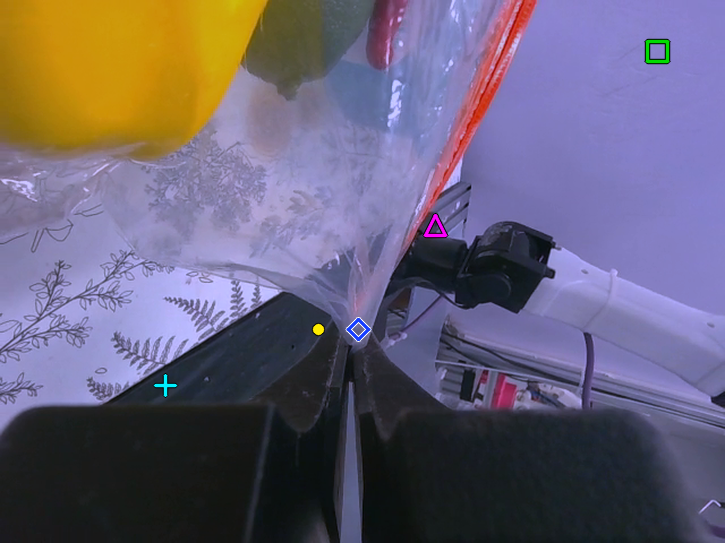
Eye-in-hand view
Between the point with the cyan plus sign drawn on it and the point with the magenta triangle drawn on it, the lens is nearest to the point with the cyan plus sign drawn on it.
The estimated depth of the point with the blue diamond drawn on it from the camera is 12.4 cm.
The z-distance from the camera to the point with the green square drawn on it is 56.8 cm.
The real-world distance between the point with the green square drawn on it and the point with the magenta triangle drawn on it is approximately 36.1 cm.
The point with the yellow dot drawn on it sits 35.8 cm from the camera.
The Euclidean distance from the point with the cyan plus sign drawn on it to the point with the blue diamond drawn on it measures 13.7 cm.
